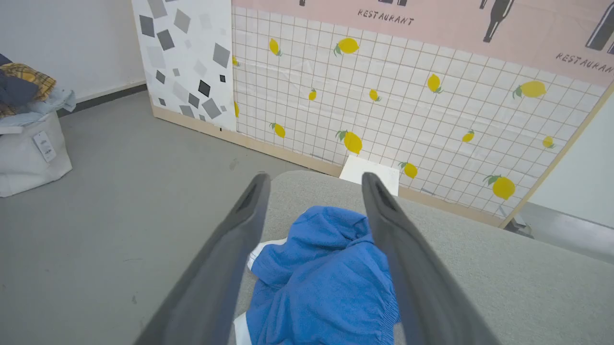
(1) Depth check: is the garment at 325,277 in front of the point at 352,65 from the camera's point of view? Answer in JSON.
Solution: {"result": true}
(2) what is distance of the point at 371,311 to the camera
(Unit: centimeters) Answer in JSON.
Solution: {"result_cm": 23.7}
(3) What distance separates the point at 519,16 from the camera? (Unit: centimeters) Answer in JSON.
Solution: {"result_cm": 60.9}
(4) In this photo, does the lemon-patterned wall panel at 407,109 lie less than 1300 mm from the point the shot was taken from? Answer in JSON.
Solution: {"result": true}
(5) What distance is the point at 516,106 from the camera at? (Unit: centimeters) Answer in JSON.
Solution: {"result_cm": 70.9}
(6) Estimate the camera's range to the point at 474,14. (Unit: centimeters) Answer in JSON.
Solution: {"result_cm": 64.1}
